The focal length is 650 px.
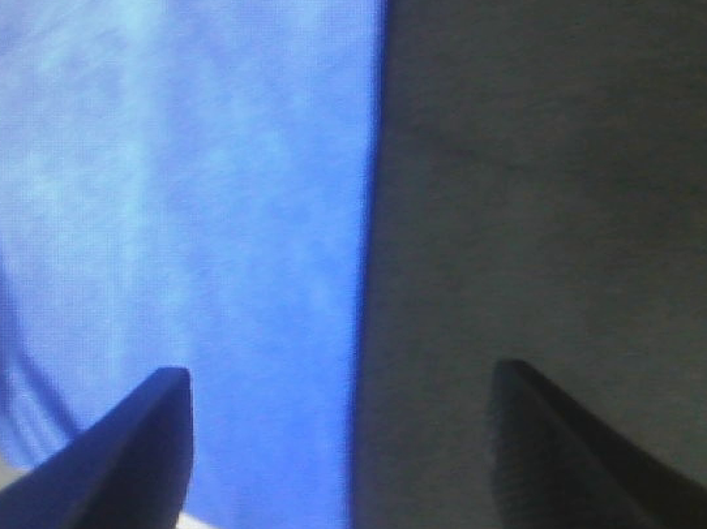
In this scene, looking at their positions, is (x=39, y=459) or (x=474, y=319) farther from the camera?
(x=39, y=459)

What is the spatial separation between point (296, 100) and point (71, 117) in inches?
5.17

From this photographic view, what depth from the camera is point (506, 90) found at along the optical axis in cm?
28.6

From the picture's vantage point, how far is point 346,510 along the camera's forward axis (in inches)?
14.06

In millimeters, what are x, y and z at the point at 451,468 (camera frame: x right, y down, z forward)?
(49, 102, 334)

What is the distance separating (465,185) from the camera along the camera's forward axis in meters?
0.30

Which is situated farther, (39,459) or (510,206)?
(39,459)

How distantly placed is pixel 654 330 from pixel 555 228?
0.199 feet

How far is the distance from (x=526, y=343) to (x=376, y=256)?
8.1 cm

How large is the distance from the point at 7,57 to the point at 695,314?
0.37 metres

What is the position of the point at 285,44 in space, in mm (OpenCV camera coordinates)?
(-33, -105, 308)

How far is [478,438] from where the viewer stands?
0.33 m

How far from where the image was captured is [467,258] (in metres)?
0.31

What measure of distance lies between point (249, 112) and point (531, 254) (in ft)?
0.50

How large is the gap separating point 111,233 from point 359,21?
17.8 centimetres

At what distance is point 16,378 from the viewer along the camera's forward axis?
40.3 centimetres

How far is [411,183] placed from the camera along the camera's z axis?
1.005ft

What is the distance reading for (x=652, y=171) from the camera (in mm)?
277

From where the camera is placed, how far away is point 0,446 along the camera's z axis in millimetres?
420

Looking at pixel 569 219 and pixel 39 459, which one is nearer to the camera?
pixel 569 219

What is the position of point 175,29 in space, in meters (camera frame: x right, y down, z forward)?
(-0.089, -0.118, 0.322)
